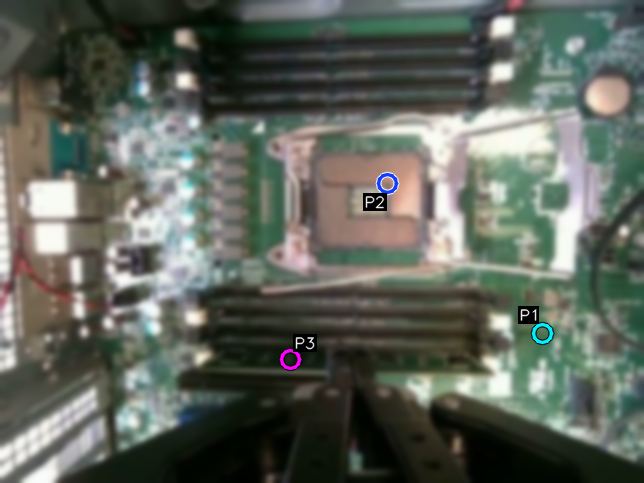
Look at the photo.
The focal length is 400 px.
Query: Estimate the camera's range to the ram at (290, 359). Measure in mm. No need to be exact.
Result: 193 millimetres.
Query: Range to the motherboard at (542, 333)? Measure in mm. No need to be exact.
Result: 199 millimetres.
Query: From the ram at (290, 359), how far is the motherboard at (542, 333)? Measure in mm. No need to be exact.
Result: 128 millimetres.
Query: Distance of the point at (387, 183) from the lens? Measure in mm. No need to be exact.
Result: 198 millimetres.
